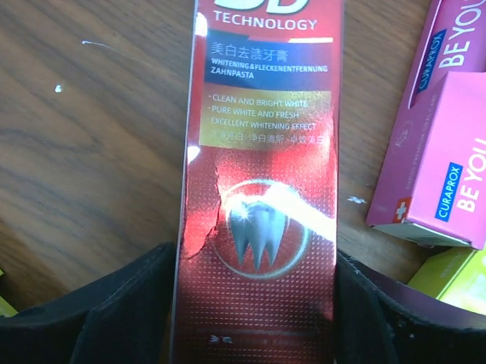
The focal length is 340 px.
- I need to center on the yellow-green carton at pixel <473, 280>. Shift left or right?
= right
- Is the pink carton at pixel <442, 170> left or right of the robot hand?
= right
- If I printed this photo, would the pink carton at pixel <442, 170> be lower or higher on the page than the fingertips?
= higher
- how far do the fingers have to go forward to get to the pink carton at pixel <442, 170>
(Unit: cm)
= 1.0
